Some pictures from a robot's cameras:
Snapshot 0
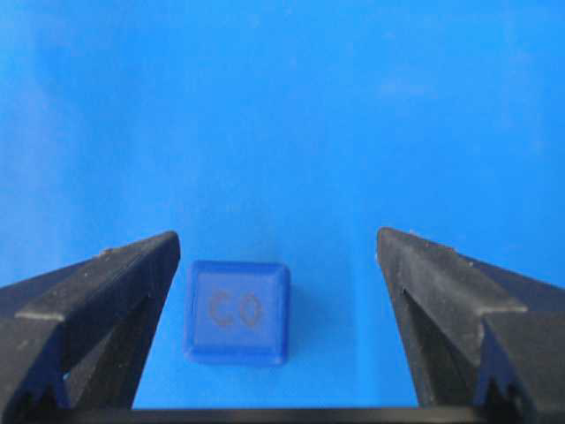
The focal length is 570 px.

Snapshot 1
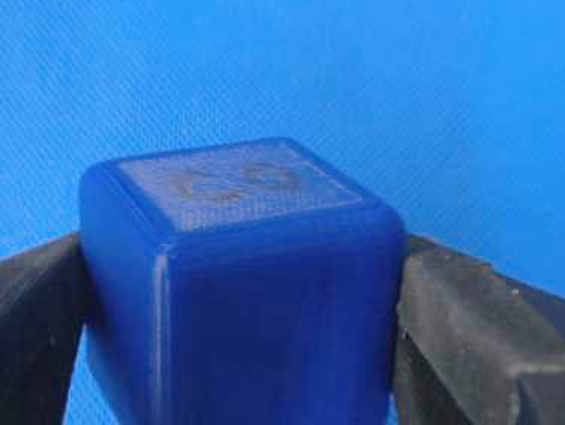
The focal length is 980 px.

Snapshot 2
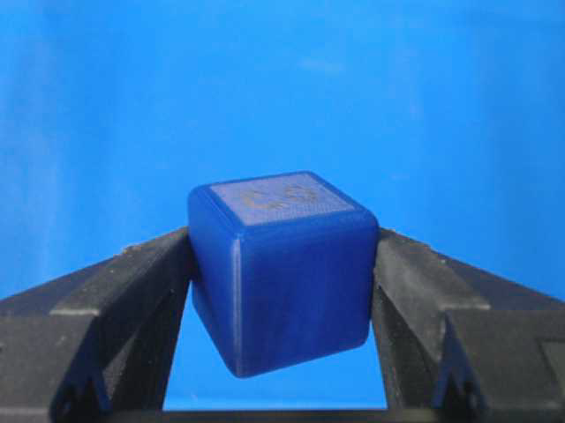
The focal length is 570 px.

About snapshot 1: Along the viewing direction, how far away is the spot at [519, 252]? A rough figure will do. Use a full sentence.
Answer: The spot at [519, 252] sits 20 centimetres from the camera.
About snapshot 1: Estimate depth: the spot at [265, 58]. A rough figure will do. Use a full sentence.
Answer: The picture puts the spot at [265, 58] at a depth of 22 centimetres.
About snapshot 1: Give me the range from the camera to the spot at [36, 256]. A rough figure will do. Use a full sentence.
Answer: The distance from the camera to the spot at [36, 256] is 14 centimetres.
